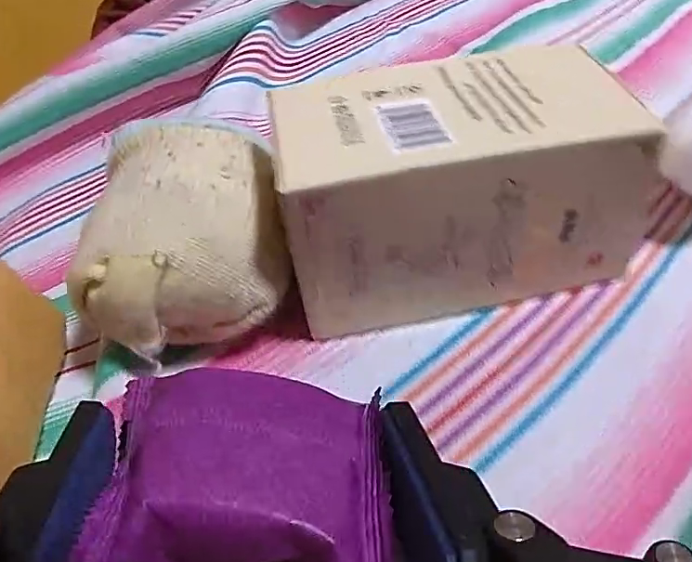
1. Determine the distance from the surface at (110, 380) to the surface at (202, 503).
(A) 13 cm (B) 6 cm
B
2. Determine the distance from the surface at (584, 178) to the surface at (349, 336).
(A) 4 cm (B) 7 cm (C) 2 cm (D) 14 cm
B
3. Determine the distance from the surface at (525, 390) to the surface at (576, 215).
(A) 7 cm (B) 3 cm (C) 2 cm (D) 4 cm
D
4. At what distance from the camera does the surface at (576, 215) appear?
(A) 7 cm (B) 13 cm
B
